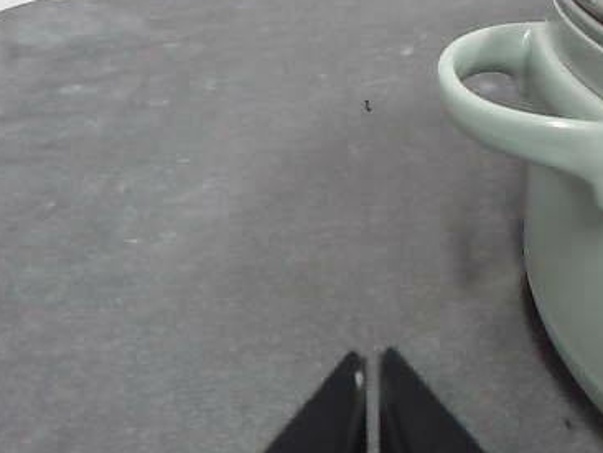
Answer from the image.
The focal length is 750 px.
Looking at this photo, what's the depth of pixel (x=442, y=432)?

9.7 cm

camera to pixel (x=264, y=424) distance pls

27.9 cm

What is the depth value of pixel (x=307, y=205)?

39.4 cm

Which is the more distant of pixel (x=267, y=182) and pixel (x=325, y=422)?

Pixel (x=267, y=182)

Is pixel (x=261, y=219) less than 20 cm from the camera? (Y/N)

N

Is the separation between pixel (x=261, y=266) and the camera under 90 cm? (Y/N)

Y

